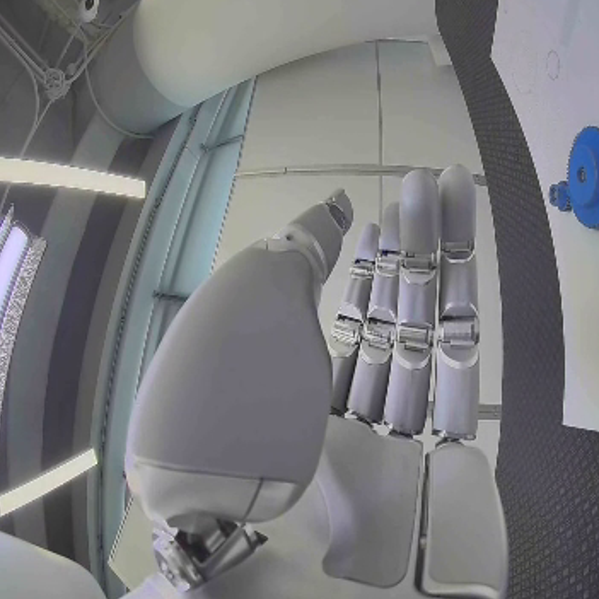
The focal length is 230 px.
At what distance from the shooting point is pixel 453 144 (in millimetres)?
998

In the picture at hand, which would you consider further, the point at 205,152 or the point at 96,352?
the point at 205,152

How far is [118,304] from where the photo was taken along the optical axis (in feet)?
5.151

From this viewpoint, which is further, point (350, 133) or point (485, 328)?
point (350, 133)

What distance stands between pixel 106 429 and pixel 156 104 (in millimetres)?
2154

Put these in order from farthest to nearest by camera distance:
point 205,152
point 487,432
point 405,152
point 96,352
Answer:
point 205,152, point 96,352, point 405,152, point 487,432

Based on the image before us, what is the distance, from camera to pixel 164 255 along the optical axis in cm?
193.2

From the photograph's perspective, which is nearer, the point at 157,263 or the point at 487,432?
the point at 487,432

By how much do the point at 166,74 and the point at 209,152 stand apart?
2.911ft

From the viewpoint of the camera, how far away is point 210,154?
2.004 metres

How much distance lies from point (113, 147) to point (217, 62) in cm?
123.6

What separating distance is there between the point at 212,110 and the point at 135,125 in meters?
0.841

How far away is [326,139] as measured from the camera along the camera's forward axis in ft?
4.171

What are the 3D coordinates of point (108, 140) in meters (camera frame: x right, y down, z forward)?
(-1.668, -1.070, 1.431)

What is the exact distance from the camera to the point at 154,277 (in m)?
1.862

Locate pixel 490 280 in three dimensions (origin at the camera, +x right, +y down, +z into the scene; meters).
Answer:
(0.917, -0.058, 0.899)

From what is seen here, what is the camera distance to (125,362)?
164.1 centimetres

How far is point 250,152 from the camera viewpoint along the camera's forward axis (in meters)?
1.483

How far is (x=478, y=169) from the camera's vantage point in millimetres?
940

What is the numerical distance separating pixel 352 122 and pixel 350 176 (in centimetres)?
32.4

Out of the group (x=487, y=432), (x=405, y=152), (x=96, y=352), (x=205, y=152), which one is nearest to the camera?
(x=487, y=432)

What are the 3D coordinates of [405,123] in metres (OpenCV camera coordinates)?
(0.610, -0.799, 1.105)

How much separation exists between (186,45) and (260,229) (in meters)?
1.046
